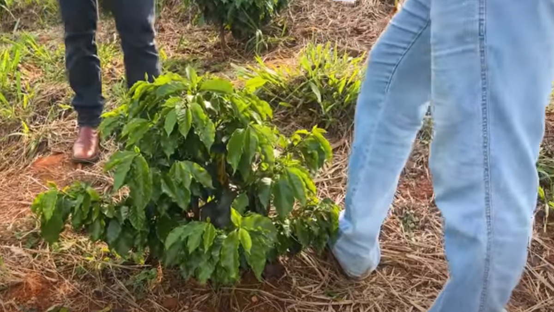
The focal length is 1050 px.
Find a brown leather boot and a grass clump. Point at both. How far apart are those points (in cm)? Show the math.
Brown leather boot: at (86, 145), depth: about 409.2 cm
Grass clump: at (310, 83), depth: about 437.3 cm
Difference in the image plane: about 92.1 cm
Depth difference = 437.3 - 409.2 = 28.1 cm
Straight-line distance = sqrt(difference in the image plane^2 + depth difference^2) = sqrt(92.1^2 + 28.1^2) = 96.3 cm
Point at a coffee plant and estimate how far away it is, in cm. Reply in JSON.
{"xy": [200, 182], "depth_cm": 298.0}
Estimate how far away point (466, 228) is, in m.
2.62
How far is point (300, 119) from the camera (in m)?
4.35
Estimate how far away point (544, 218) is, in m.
3.76
